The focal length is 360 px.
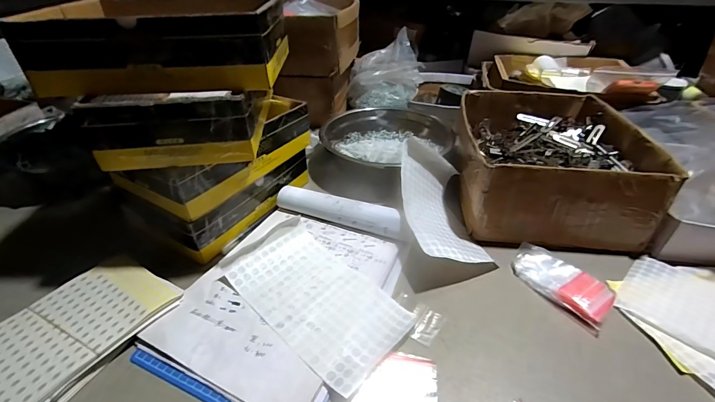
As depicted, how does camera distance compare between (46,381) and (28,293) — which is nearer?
(46,381)

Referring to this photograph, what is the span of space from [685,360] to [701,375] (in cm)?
1.7

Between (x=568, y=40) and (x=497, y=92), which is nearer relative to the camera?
(x=497, y=92)

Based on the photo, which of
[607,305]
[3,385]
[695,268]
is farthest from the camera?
[695,268]

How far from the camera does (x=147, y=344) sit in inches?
14.98

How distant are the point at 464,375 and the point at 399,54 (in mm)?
706

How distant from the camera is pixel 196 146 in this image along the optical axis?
387 millimetres

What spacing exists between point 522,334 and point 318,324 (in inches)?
9.00

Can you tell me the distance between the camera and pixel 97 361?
35.6cm

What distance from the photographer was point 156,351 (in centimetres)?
37.7

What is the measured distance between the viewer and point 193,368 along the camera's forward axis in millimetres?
361

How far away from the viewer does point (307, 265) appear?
18.68 inches

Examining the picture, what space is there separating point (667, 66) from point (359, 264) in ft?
2.865

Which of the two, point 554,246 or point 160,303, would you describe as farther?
point 554,246

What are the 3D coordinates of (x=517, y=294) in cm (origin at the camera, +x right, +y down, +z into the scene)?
(19.7, 11.6, 43.9)

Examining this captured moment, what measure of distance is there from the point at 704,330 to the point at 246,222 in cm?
57.8

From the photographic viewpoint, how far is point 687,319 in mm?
404

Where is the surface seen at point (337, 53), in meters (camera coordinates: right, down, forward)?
(-0.041, -0.302, 0.729)

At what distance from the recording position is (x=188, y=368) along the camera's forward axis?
360 millimetres

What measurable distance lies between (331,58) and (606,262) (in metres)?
0.599

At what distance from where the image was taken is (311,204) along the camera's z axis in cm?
54.9

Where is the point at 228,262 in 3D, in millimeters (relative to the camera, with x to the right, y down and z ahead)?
(-164, 78, 454)

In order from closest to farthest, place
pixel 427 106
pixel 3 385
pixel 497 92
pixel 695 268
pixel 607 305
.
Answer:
1. pixel 3 385
2. pixel 607 305
3. pixel 695 268
4. pixel 497 92
5. pixel 427 106
